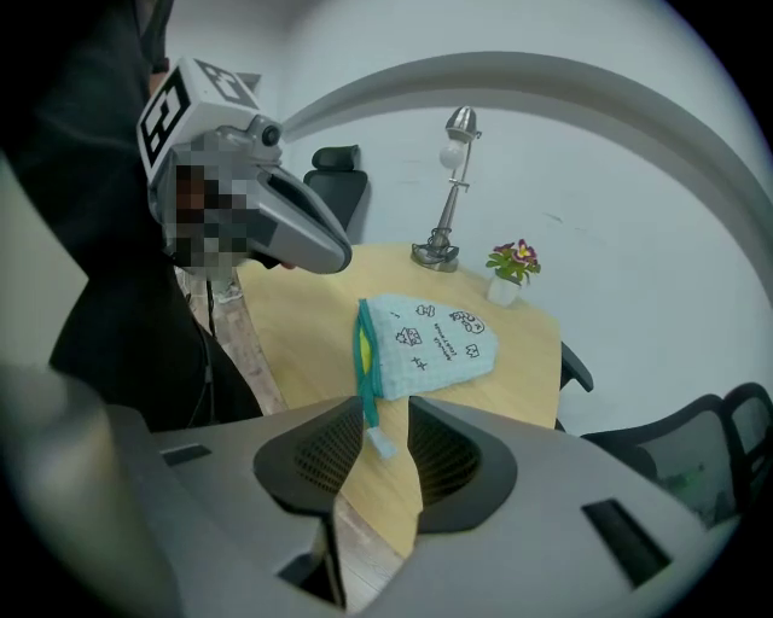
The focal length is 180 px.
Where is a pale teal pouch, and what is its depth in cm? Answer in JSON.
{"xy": [429, 345], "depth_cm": 20.3}
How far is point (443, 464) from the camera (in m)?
0.07
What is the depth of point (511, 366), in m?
0.25
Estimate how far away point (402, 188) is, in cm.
81.1
